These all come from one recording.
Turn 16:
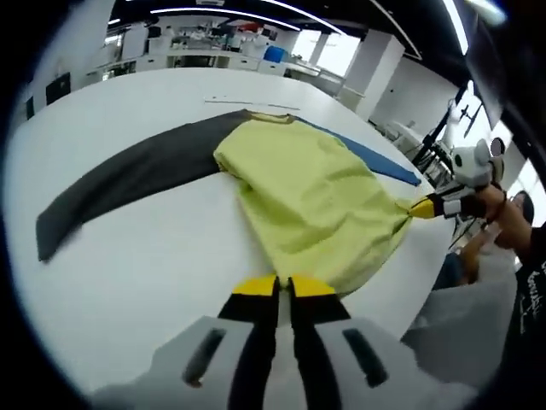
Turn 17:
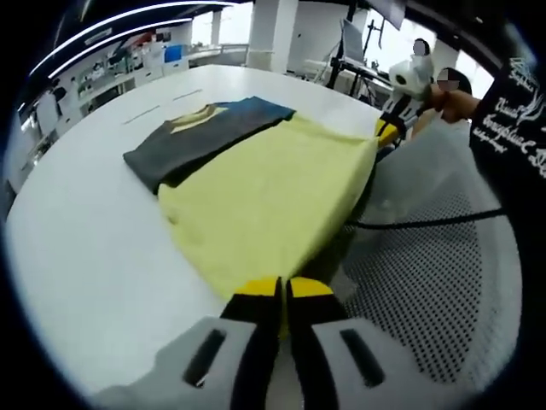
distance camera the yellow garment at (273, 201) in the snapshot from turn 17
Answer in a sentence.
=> The z-distance from the camera to the yellow garment at (273, 201) in the snapshot from turn 17 is 0.188 meters.
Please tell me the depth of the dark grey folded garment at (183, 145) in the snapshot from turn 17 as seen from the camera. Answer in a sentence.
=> Along the camera's viewing axis, the dark grey folded garment at (183, 145) in the snapshot from turn 17 is 0.265 meters out.
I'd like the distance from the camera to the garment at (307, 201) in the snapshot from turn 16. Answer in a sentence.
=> Along the camera's viewing axis, the garment at (307, 201) in the snapshot from turn 16 is 0.203 meters out.
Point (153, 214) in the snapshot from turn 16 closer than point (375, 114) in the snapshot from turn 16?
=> Yep
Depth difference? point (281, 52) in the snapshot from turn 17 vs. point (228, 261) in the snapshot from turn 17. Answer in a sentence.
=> Relative to the camera, point (281, 52) in the snapshot from turn 17 is deeper than point (228, 261) in the snapshot from turn 17 by 3.282 meters.
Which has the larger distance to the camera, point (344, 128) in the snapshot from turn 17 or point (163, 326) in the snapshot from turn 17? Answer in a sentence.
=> Comparing point (163, 326) in the snapshot from turn 17 and point (344, 128) in the snapshot from turn 17, the more distant object is point (344, 128) in the snapshot from turn 17.
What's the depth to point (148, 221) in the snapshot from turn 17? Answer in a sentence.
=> Seen from the camera, point (148, 221) in the snapshot from turn 17 lies at a depth of 0.176 meters.
